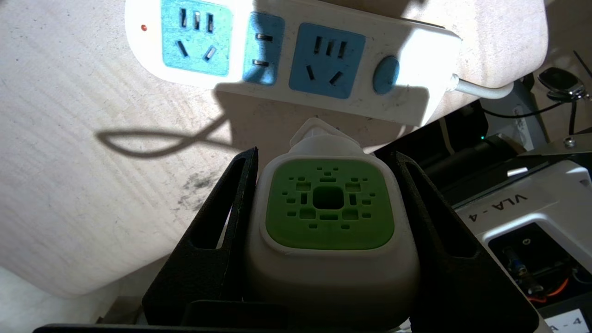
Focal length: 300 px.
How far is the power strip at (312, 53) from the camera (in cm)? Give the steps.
Real span ~ 17.8 cm
Endpoints: (125, 19), (450, 78)
Apparent span = sqrt((450 - 125)**2 + (78 - 19)**2) = 330 px
Distance = focal length * real span / apparent span = 300 * 17.8 / 330 = 16.2 cm
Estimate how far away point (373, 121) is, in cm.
21.8
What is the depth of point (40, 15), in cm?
17.9
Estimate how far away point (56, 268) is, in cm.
29.3
